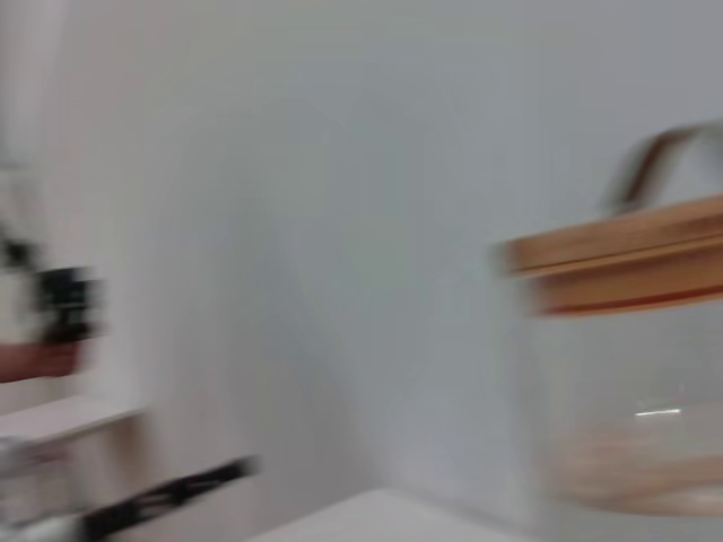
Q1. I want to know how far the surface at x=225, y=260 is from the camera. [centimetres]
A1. 130.5 cm, roughly.

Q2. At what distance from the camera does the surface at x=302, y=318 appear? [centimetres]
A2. Around 109.7 cm.

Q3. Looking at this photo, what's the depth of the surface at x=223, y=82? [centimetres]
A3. Estimated at 116.3 cm.

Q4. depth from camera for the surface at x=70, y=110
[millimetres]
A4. Roughly 2008 mm from the viewpoint.

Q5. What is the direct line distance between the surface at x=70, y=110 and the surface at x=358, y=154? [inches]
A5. Best guess: 57.0 in.

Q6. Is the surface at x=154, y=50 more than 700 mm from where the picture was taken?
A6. Yes.

